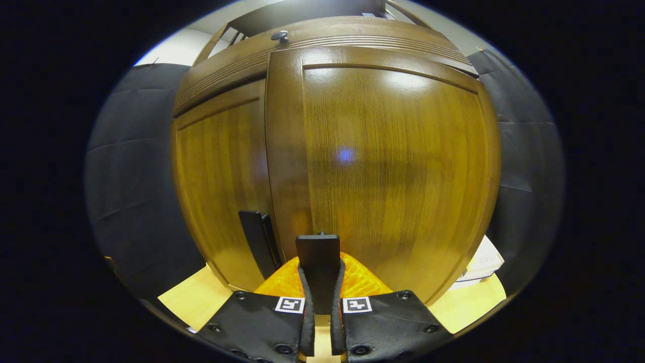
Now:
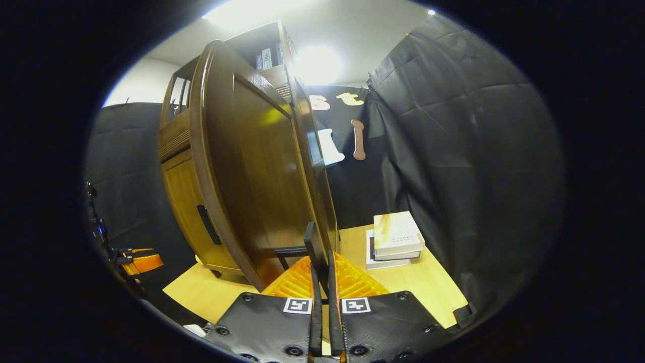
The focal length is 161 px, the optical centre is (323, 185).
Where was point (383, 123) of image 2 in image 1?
hidden
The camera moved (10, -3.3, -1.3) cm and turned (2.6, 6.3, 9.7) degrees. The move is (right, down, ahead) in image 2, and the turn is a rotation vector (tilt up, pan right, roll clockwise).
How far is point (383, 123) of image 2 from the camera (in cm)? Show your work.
Same point in image 1: hidden, so can't triangulate
Depth ≈ 110.1 cm
